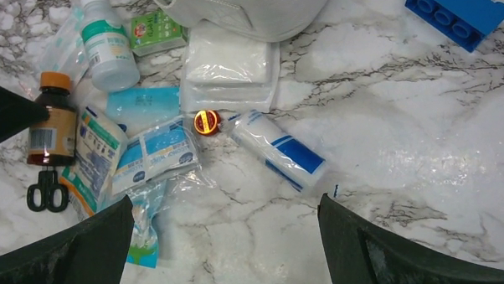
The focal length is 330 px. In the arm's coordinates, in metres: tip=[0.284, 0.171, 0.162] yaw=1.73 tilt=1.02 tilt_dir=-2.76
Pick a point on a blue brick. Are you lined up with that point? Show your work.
Blue brick: pixel (447, 2)
Spot straight below the gripper: (288, 202)
Error right in the picture ≈ 0.123 m
Error up in the picture ≈ 0.137 m
Picture right, in the arm's axes = (cos(yaw), sin(yaw)) = (cos(1.73), sin(1.73)) = (-0.159, 0.987)
Picture up, in the arm's axes = (-sin(yaw), cos(yaw)) = (-0.987, -0.159)
Move = error right × picture right + error up × picture up = 0.123 × (-0.159, 0.987) + 0.137 × (-0.987, -0.159) = (-0.155, 0.100) m
Target = tip + move = (0.284, 0.171) + (-0.155, 0.100) = (0.129, 0.271) m
Length of the move = √((-0.155)² + 0.100²) = 0.184 m
Lined up (within 0.02 m)? 0.184 ≥ 0.02, so no
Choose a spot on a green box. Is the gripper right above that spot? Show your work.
Green box: pixel (155, 32)
Spot straight below the gripper: (288, 202)
Error right in the picture ≈ -0.122 m
Error up in the picture ≈ 0.167 m
Picture right, in the arm's axes = (cos(yaw), sin(yaw)) = (cos(1.73), sin(1.73)) = (-0.159, 0.987)
Picture up, in the arm's axes = (-sin(yaw), cos(yaw)) = (-0.987, -0.159)
Move = error right × picture right + error up × picture up = -0.122 × (-0.159, 0.987) + 0.167 × (-0.987, -0.159) = (-0.145, -0.147) m
Target = tip + move = (0.284, 0.171) + (-0.145, -0.147) = (0.139, 0.024) m
Length of the move = √((-0.145)² + (-0.147)²) = 0.206 m
Lined up (within 0.02 m)? 0.206 ≥ 0.02, so no
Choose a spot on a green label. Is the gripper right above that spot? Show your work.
Green label: pixel (100, 27)
Spot straight below the gripper: (288, 202)
Error right in the picture ≈ -0.166 m
Error up in the picture ≈ 0.169 m
Picture right, in the arm's axes = (cos(yaw), sin(yaw)) = (cos(1.73), sin(1.73)) = (-0.159, 0.987)
Picture up, in the arm's axes = (-sin(yaw), cos(yaw)) = (-0.987, -0.159)
Move = error right × picture right + error up × picture up = -0.166 × (-0.159, 0.987) + 0.169 × (-0.987, -0.159) = (-0.140, -0.191) m
Target = tip + move = (0.284, 0.171) + (-0.140, -0.191) = (0.144, -0.020) m
Length of the move = √((-0.140)² + (-0.191)²) = 0.237 m
Lined up (within 0.02 m)? 0.237 ≥ 0.02, so no
